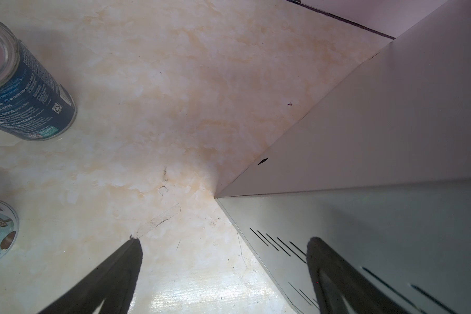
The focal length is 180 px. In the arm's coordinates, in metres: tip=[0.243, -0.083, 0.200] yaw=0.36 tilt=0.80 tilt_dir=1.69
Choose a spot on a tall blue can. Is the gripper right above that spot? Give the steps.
Tall blue can: at (18, 99)
Spot straight below the gripper: (191, 223)
Error right in the image ≈ -0.187 m
Error up in the image ≈ 0.119 m
Image right, in the arm's axes = (cos(yaw), sin(yaw)) = (cos(0.36), sin(0.36)) = (0.936, 0.352)
Image up, in the arm's axes = (-sin(yaw), cos(yaw)) = (-0.352, 0.936)
Move = error right · image right + error up · image up = -0.187 · (0.936, 0.352) + 0.119 · (-0.352, 0.936) = (-0.217, 0.046) m
New position = tip + move = (0.243, -0.083) + (-0.217, 0.046) = (0.026, -0.037) m
Length of the move = √((-0.217)² + 0.046²) = 0.222 m
Lined up (within 0.02 m)? 0.222 ≥ 0.02, so no
